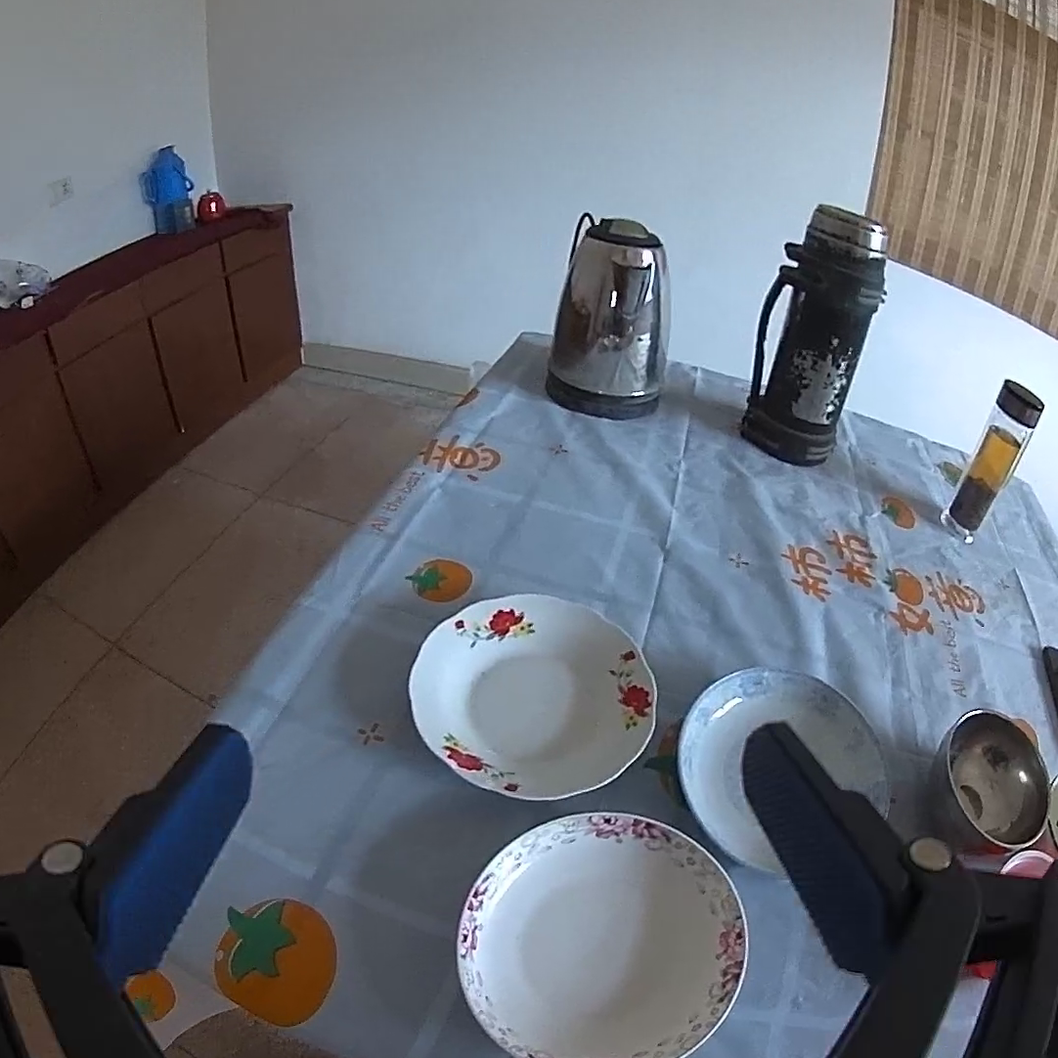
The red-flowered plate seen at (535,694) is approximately 17.9 centimeters in width.
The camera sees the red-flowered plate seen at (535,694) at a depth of 44.6 centimeters.
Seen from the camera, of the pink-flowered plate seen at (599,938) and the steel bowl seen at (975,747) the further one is the steel bowl.
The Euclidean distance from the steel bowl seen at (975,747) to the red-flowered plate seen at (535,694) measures 38.5 centimeters.
